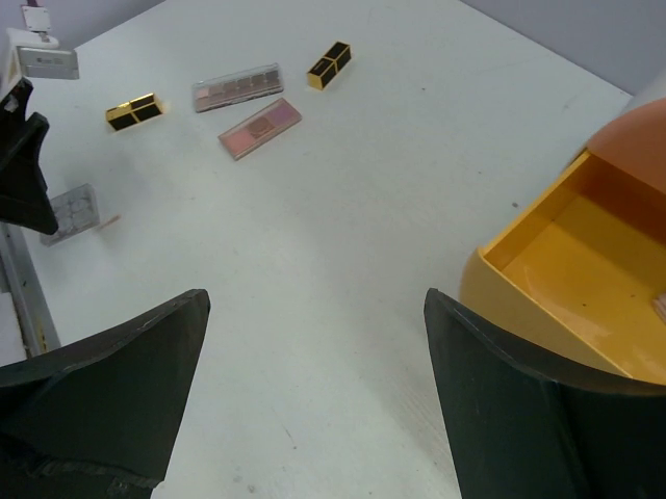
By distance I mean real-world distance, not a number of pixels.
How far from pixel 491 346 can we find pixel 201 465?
0.348 meters

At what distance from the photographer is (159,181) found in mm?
527

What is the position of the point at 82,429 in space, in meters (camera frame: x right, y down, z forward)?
(-0.048, 0.033, 0.077)

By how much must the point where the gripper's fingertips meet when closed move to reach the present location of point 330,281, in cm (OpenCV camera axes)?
(0.3, 1.0, 27.6)

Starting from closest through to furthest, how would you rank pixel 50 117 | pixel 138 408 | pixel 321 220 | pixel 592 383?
pixel 592 383
pixel 138 408
pixel 321 220
pixel 50 117

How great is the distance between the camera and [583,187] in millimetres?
309

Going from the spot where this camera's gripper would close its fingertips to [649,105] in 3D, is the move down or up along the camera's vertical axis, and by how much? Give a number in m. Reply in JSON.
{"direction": "up", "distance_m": 0.094}

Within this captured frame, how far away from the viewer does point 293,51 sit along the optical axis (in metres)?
0.612

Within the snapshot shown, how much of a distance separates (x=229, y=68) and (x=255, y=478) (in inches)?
21.89

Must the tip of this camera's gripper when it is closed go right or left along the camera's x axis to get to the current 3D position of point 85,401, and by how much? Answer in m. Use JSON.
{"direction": "left", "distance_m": 0.041}

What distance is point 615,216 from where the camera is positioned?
0.305 meters

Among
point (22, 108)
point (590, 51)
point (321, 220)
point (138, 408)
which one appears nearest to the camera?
point (138, 408)

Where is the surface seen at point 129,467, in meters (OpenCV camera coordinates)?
(-0.048, 0.050, 0.094)

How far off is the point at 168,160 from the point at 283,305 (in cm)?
27.5

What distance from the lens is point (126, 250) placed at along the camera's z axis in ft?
1.582

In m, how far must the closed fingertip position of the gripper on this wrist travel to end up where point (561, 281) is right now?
0.219

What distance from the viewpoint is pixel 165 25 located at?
69.9 cm

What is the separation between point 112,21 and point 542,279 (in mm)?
838

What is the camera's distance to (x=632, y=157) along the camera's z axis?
229 mm

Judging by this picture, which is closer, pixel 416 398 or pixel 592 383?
pixel 592 383

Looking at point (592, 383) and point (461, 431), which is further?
point (461, 431)

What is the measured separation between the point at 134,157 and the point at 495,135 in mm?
472

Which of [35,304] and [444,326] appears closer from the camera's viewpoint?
[444,326]

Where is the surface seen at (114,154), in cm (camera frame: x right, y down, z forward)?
(-30.5, -14.2, 56.4)

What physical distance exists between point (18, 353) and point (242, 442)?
27.6cm

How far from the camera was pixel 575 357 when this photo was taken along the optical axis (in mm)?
213

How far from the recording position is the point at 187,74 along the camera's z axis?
2.049 ft
